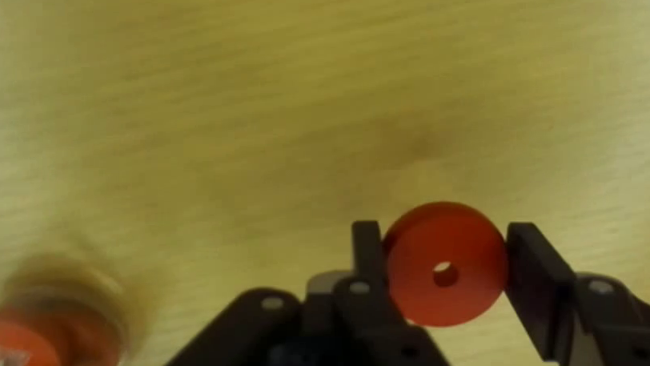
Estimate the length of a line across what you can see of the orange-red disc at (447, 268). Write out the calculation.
Physical span ≈ 3.6 cm
Edges: (438, 201), (455, 325)
Apparent span = √((455 - 438)² + (325 - 201)²) = 125 px
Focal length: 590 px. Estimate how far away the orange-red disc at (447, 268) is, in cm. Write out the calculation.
Depth = focal length × physical span / apparent span = 590 × 3.6 / 125 = 17.0 cm
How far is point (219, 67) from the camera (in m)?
0.186
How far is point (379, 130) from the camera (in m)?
0.197
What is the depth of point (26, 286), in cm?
21.6
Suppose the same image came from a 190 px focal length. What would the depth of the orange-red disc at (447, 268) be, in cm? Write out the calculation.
Depth = focal length × physical span / apparent span = 190 × 3.6 / 125 = 5.5 cm
